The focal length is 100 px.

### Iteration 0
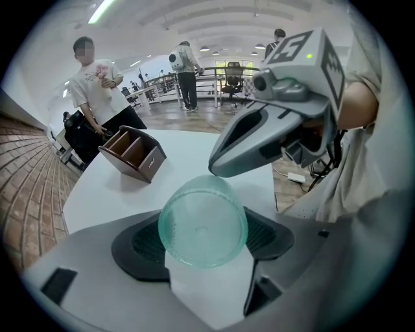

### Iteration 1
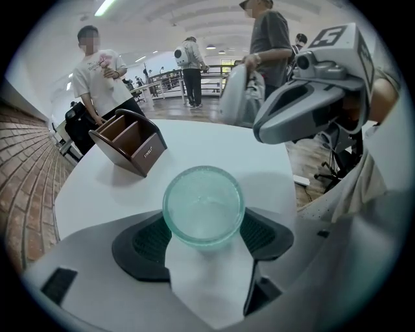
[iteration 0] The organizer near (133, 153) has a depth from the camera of 22.4 cm.
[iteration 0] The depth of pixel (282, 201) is 81.6 cm.
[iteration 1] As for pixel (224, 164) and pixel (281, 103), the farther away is pixel (224, 164).
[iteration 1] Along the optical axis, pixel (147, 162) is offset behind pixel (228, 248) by 8.5 cm.
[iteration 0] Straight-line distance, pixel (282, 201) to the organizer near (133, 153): 122.2 cm.
